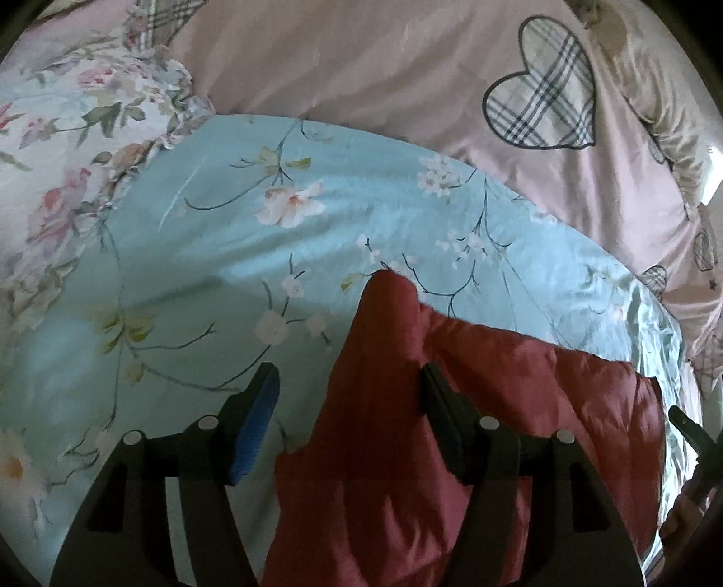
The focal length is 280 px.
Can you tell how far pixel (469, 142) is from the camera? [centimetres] 30.5 cm
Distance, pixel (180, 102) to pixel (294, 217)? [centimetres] 28.9 cm
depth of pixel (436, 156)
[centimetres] 32.5 cm
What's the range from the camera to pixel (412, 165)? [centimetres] 31.4 cm
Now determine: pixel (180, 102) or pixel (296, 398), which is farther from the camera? pixel (180, 102)
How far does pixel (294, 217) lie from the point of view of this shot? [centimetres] 27.0 cm
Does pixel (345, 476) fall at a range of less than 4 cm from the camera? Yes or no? no
